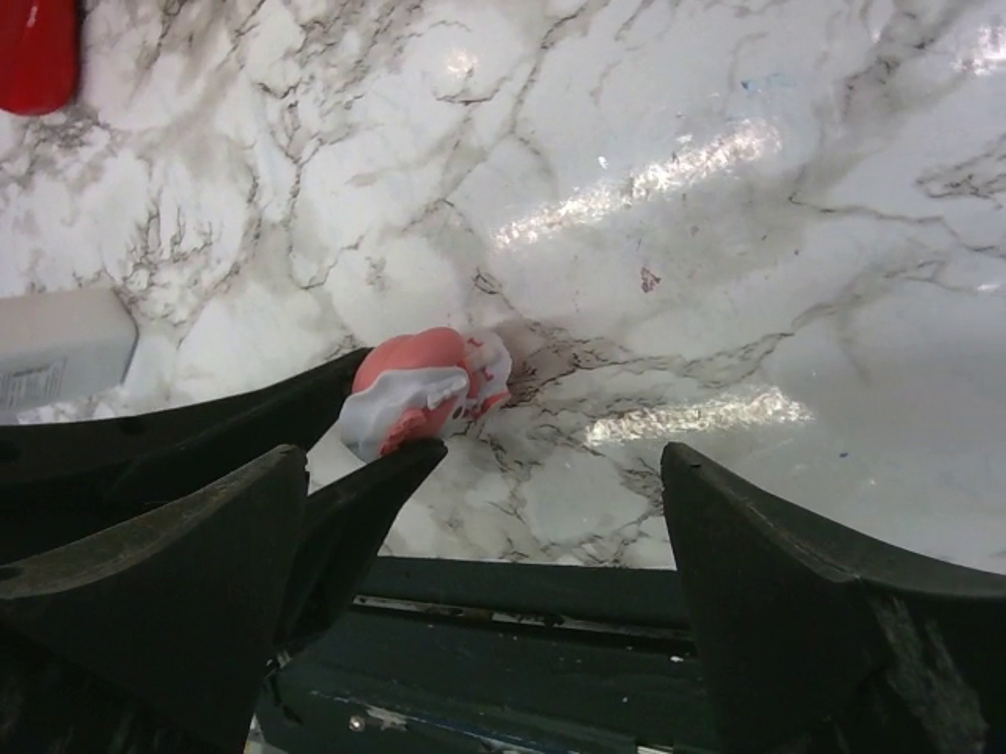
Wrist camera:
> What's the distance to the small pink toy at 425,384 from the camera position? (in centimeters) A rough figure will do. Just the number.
19
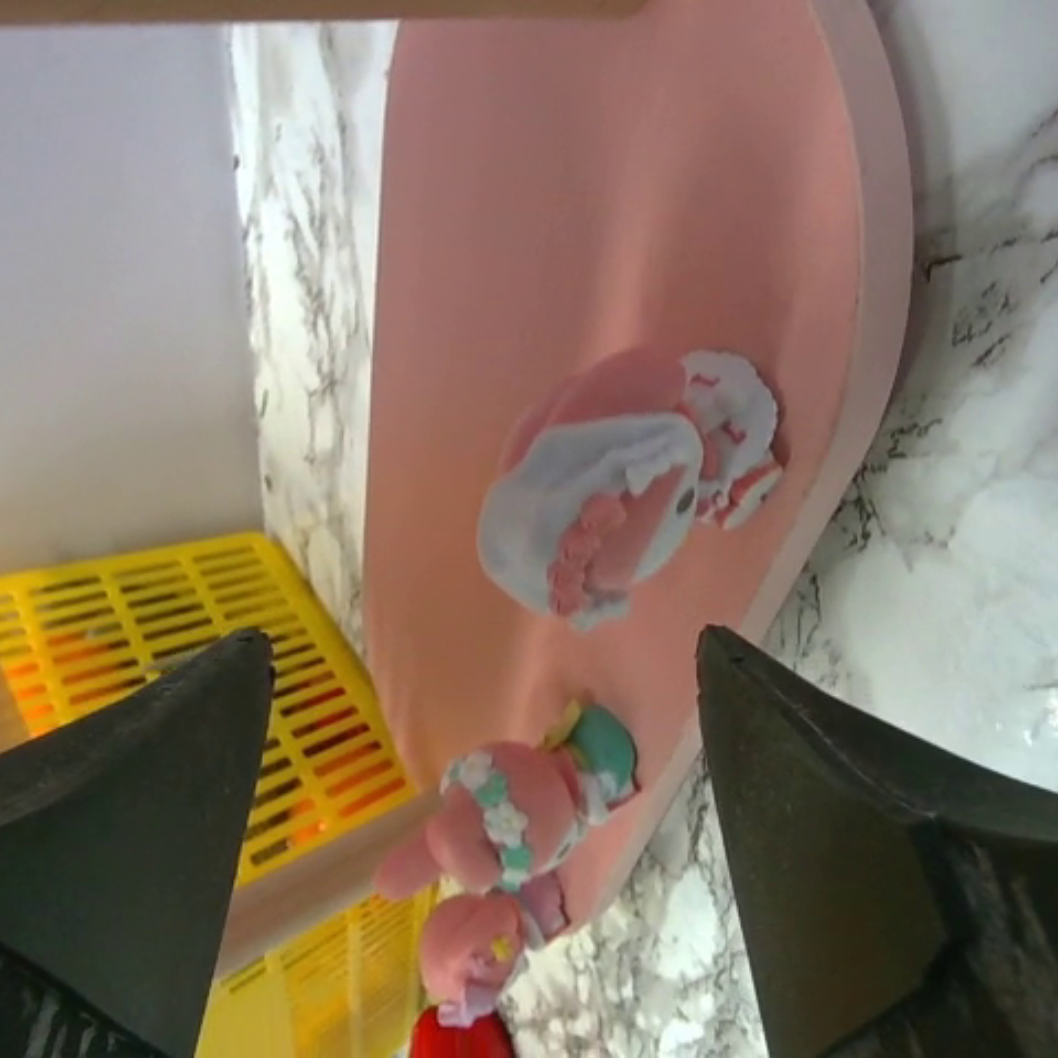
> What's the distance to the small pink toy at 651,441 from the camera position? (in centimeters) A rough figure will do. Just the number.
14
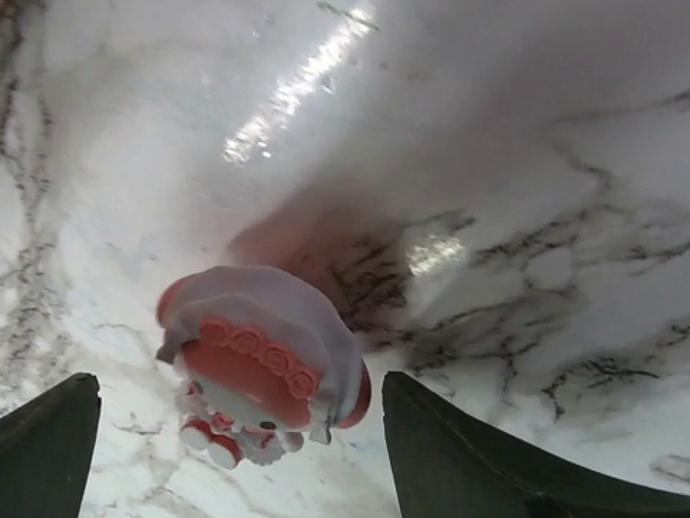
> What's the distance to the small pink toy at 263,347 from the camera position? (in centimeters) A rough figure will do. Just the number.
12
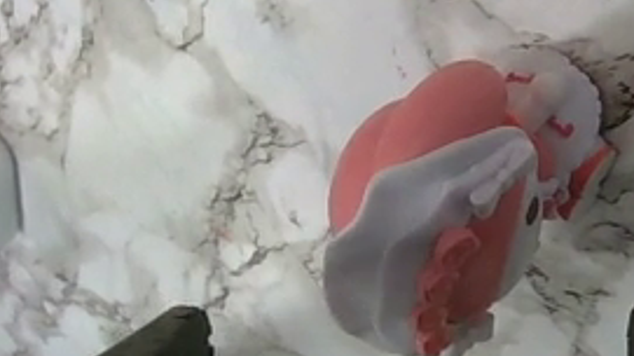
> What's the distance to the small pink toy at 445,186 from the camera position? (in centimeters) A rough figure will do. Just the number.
15
